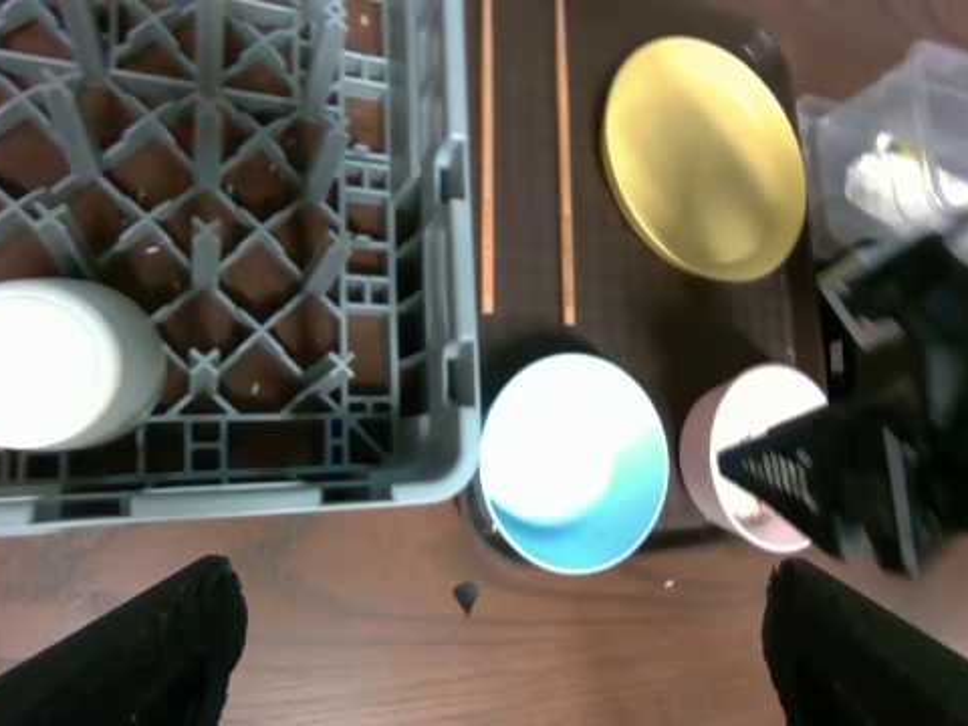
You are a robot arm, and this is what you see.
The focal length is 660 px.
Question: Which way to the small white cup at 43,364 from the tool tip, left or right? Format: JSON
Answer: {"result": "left"}

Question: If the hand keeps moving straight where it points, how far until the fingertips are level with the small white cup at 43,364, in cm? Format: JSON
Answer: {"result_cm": 12.6}

